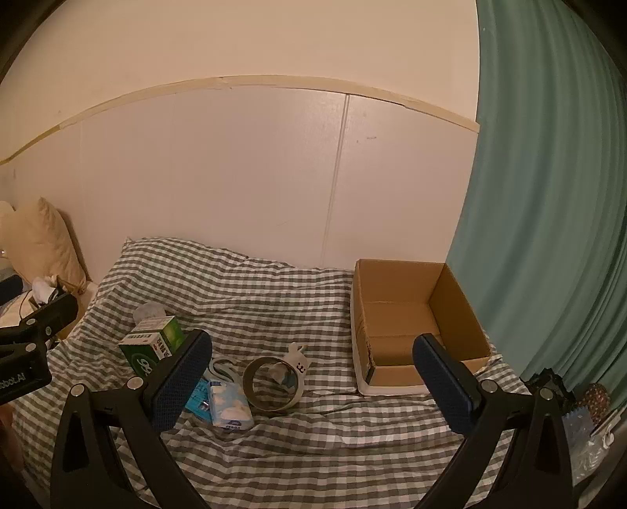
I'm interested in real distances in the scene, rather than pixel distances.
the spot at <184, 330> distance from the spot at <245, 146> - 386 mm
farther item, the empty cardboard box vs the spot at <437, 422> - the empty cardboard box
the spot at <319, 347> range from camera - 385 mm
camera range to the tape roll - 311 mm
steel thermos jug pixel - no steel thermos jug in this image
